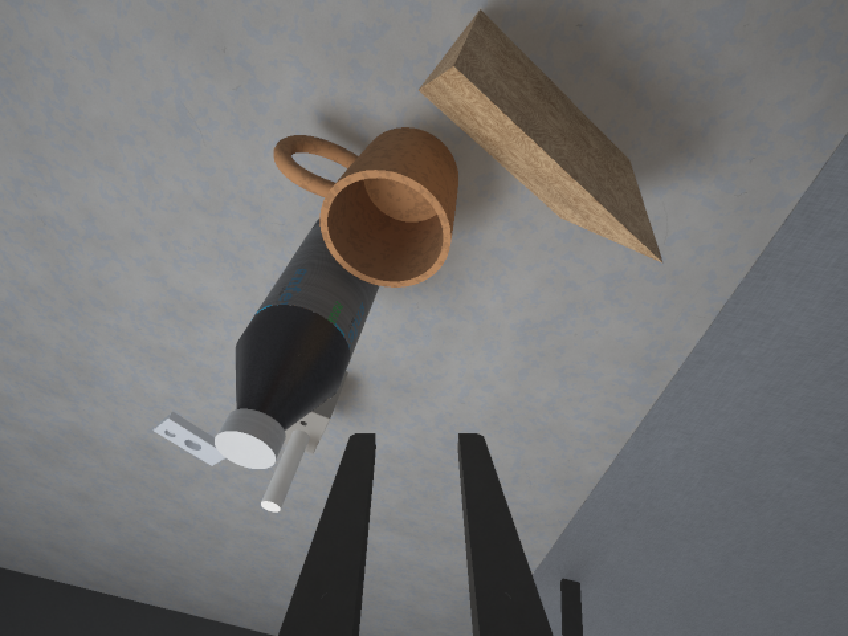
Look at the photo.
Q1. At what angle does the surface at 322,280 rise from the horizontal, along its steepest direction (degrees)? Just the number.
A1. 90

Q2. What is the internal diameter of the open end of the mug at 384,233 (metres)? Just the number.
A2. 0.065

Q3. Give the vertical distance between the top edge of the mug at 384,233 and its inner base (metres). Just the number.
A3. 0.063

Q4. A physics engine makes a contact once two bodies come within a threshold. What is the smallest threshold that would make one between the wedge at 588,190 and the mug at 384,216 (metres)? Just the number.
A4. 0.014

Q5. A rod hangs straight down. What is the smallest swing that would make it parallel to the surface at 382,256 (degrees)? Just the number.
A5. 3

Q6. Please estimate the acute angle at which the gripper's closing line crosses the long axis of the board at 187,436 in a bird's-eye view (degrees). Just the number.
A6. 45

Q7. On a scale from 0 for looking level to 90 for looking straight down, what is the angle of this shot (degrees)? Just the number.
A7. 48

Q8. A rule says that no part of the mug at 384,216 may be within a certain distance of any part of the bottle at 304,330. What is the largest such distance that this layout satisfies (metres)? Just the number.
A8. 0.006

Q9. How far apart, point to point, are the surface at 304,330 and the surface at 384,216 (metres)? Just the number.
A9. 0.114

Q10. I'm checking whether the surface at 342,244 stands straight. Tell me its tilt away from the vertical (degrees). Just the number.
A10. 3

